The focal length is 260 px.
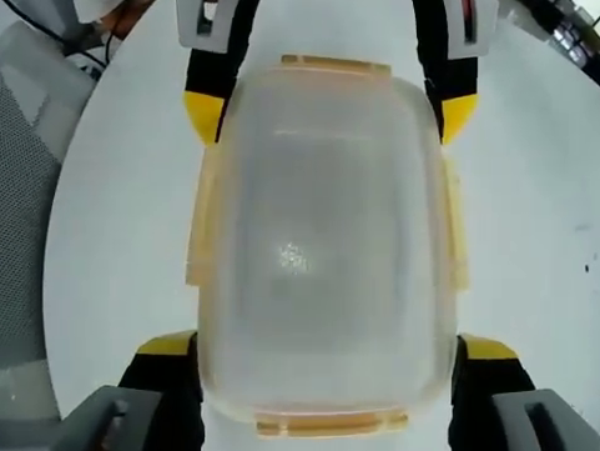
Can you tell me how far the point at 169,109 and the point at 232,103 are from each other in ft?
0.39

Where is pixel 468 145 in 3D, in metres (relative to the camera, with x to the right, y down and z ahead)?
(0.153, -0.074, 0.199)

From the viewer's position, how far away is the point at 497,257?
0.571ft

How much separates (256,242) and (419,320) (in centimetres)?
7.9

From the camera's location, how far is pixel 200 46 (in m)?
0.08

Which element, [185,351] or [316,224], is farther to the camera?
[316,224]

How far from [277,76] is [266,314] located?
12.0 cm

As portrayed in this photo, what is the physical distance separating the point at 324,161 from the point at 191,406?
115 mm

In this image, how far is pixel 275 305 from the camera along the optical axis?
0.10 m

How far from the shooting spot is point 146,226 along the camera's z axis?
0.17m

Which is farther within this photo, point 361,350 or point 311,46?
point 311,46

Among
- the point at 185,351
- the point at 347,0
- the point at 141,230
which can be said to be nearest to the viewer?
the point at 185,351

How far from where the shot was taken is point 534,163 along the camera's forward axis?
0.20 meters

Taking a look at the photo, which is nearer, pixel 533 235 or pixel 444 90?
pixel 444 90

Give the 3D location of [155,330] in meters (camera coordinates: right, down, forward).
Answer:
(-0.104, 0.074, 0.157)

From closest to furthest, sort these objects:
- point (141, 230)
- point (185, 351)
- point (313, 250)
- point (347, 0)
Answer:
point (185, 351)
point (313, 250)
point (141, 230)
point (347, 0)

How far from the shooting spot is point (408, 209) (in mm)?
117

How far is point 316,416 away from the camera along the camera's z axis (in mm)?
87

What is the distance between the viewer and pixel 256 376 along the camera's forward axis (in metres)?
0.09

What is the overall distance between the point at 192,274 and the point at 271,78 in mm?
108

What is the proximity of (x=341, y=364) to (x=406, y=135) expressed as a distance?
116mm

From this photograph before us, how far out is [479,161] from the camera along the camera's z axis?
0.20m

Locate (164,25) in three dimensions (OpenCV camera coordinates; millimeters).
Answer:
(-186, -259, 239)
